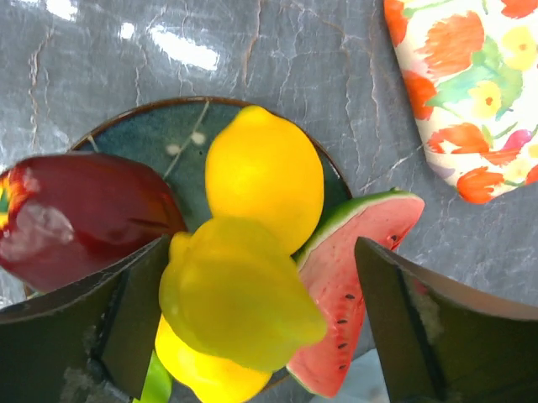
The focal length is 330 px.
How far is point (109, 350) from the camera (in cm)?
9.2
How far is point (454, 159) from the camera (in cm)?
22.8
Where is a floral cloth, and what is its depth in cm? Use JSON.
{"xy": [466, 52], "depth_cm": 21.0}
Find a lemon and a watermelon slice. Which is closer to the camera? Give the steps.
Lemon: at (264, 171), depth: about 15.2 cm
Watermelon slice: at (382, 217), depth: about 19.9 cm
Comparison: 15.2 < 19.9
Closer to the camera: lemon
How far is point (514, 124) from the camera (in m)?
0.226
